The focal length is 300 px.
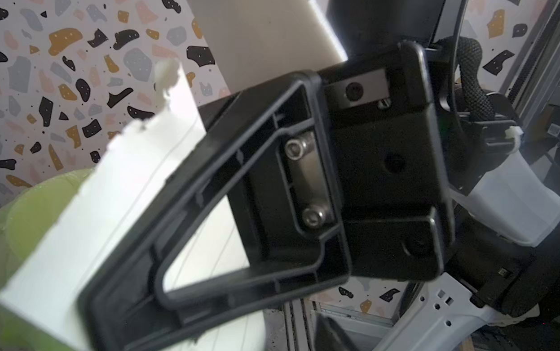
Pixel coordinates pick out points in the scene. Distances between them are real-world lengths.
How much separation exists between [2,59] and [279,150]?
2.360ft

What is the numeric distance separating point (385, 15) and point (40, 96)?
67.3 centimetres

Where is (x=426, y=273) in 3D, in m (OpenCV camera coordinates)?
(0.043, 0.027, 0.102)

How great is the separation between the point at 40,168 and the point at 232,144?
73.5cm

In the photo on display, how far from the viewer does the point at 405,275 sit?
104 millimetres

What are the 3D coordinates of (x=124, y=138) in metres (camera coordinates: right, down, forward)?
(-0.032, -0.007, 0.057)

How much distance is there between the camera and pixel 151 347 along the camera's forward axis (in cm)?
5.7

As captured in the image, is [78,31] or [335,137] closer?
[335,137]

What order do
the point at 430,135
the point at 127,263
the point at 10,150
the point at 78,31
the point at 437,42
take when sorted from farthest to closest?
the point at 10,150 → the point at 78,31 → the point at 437,42 → the point at 430,135 → the point at 127,263

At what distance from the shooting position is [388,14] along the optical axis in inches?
5.93

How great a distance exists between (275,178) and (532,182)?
31.8cm

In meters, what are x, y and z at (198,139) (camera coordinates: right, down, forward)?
(-0.022, -0.009, 0.077)

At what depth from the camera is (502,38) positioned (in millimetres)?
592

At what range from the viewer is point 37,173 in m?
0.597

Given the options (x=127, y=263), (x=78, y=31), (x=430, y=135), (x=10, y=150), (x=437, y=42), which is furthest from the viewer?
(x=10, y=150)

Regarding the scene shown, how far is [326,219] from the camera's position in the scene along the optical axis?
100 mm

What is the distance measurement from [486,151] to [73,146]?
68.7 cm

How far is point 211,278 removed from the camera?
0.074 meters

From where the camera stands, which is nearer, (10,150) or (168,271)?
(168,271)

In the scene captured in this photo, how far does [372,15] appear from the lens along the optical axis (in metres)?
0.153

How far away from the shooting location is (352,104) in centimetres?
10.4

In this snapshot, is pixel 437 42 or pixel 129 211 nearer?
pixel 129 211

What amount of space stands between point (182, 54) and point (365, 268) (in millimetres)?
558
